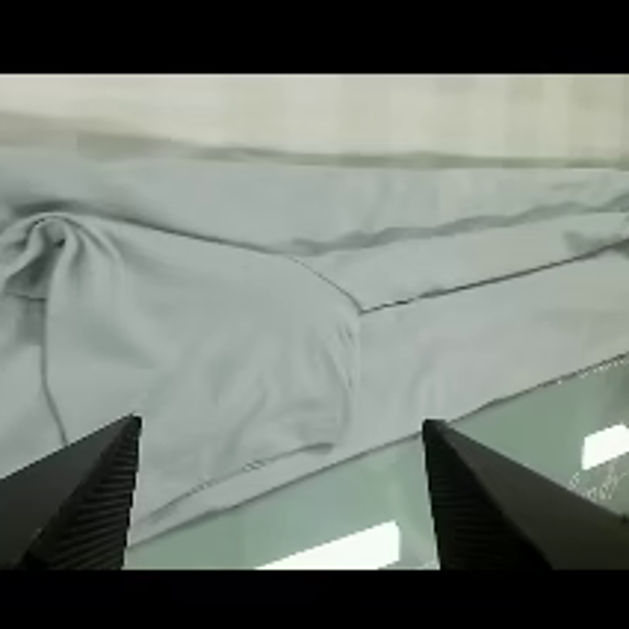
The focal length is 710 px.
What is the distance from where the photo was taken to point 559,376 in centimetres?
58.8

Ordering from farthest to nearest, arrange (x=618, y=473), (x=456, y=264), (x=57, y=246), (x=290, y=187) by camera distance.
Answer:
(x=618, y=473), (x=456, y=264), (x=290, y=187), (x=57, y=246)

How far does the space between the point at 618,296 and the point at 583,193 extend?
4.32 inches

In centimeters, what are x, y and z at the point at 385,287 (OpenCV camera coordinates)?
(4.5, -1.7, 45.0)

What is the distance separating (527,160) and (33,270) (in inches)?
14.48

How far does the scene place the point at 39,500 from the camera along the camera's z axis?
0.271 ft

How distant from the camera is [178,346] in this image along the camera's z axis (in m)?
0.360

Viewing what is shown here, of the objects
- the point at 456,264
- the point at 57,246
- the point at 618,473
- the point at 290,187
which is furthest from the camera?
the point at 618,473

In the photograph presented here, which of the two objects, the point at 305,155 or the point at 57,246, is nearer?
the point at 57,246

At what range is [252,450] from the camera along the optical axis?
39.5 cm

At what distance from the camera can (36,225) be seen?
0.308m

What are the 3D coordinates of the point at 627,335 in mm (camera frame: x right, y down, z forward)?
(283, 19, 651)

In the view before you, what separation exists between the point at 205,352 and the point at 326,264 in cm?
9.3

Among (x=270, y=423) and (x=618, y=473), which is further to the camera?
(x=618, y=473)

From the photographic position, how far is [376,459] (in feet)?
1.510

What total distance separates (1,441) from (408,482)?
0.273 m

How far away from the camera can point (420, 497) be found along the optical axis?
19.35 inches

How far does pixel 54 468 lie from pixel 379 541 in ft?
1.333

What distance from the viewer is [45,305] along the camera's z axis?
0.317 m

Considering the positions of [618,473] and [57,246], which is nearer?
[57,246]

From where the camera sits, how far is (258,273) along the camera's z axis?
1.268 feet

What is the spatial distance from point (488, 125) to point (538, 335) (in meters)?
0.170

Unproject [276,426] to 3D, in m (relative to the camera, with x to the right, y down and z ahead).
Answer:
(-0.022, 0.064, 0.404)
